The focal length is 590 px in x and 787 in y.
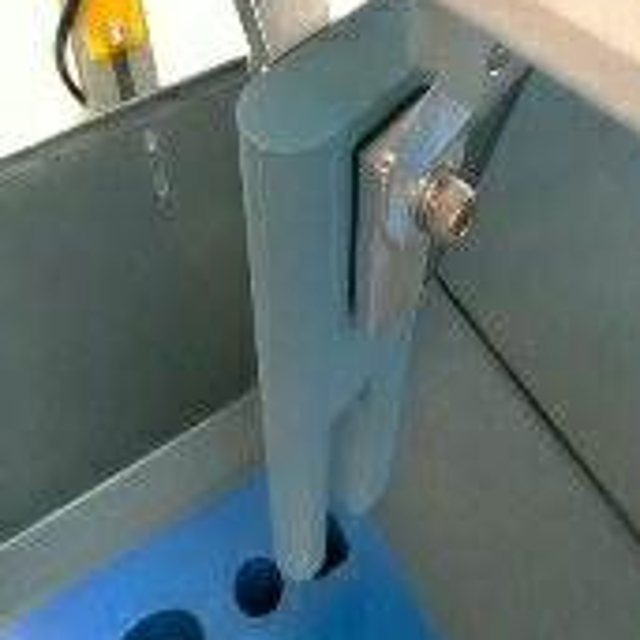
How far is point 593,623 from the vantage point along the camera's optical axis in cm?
30.1

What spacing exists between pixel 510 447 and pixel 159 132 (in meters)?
0.246

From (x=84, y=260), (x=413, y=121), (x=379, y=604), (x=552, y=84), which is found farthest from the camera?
(x=552, y=84)

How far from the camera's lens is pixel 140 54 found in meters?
0.334

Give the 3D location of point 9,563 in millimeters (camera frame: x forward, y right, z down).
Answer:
(320, -175, 103)

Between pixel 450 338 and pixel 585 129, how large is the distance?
0.130m

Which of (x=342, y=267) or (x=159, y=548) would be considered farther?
(x=159, y=548)

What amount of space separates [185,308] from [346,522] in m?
0.134

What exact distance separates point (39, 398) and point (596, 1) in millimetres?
311

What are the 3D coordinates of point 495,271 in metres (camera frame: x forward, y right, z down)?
(0.399, 0.120, -0.024)

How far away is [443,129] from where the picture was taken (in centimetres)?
11.9

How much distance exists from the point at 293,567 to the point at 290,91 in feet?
0.455

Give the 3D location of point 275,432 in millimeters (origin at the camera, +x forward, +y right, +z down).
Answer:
(167, -13, 24)

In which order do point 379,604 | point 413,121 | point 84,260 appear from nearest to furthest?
point 413,121 → point 379,604 → point 84,260

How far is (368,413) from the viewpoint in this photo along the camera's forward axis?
0.627 feet

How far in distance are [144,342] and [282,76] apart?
23.3 centimetres

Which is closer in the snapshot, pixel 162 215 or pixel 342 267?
pixel 342 267

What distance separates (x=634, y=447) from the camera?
12.94 inches

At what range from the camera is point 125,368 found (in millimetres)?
332

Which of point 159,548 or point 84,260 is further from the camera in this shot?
point 84,260

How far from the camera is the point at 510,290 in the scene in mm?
391

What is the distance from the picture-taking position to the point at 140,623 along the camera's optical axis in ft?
0.834

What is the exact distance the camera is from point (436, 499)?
34.0 cm
